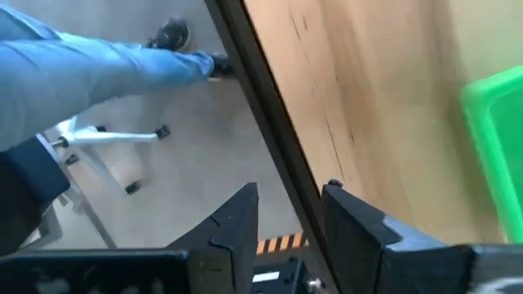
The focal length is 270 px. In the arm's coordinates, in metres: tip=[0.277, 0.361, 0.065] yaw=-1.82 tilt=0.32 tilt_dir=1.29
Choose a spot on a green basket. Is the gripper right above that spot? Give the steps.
Green basket: at (491, 96)
Spot straight below the gripper: (316, 142)
Error right in the picture: about 0.085 m
Error up in the picture: about 0.035 m
Picture right, in the arm's axes = (cos(yaw), sin(yaw)) = (cos(-1.82), sin(-1.82)) = (-0.247, -0.969)
Picture up, in the arm's axes = (-sin(yaw), cos(yaw)) = (0.969, -0.247)
Move = error right * picture right + error up * picture up = 0.085 * (-0.247, -0.969) + 0.035 * (0.969, -0.247) = (0.013, -0.091) m
Goal = tip + move = (0.277, 0.361) + (0.013, -0.091) = (0.290, 0.270) m
Distance to move = sqrt(0.013^2 + (-0.091)^2) = 0.092 m
Lined up (within 0.02 m)? 0.092 >= 0.02, so no
